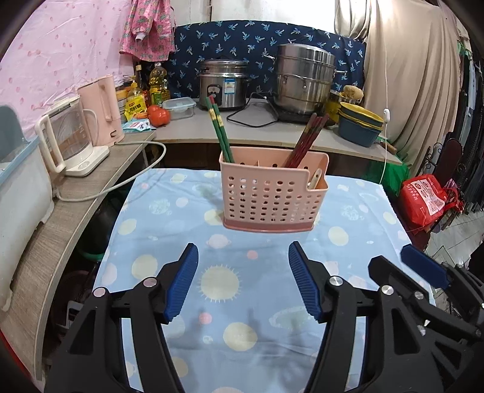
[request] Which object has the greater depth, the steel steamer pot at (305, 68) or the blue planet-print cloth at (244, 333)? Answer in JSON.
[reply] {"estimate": "steel steamer pot"}
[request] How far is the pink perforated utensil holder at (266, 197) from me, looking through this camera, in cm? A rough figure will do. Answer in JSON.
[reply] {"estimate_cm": 31}
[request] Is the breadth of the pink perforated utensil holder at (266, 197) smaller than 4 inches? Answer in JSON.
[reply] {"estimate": false}
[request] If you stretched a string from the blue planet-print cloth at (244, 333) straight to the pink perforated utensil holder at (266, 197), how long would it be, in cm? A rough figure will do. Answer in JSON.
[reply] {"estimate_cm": 22}
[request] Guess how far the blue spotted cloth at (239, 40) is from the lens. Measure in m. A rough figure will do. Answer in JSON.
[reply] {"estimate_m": 0.78}
